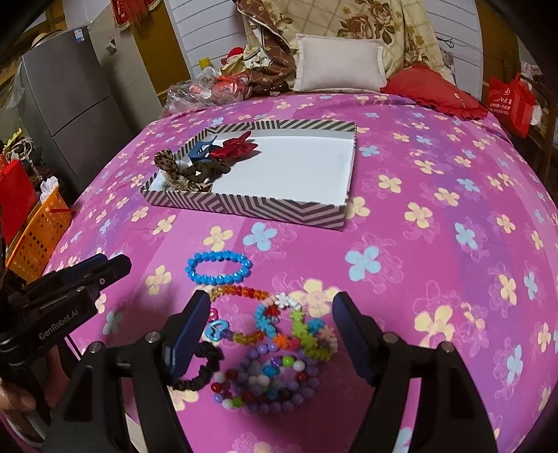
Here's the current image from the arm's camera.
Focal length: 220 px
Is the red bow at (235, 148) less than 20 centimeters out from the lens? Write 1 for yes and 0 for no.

0

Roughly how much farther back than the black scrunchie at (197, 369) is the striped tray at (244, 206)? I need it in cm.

8.6 centimeters.

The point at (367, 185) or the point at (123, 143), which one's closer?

The point at (367, 185).

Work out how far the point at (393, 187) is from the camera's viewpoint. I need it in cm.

24.2 centimeters.

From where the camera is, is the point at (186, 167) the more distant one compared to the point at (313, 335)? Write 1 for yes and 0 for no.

1

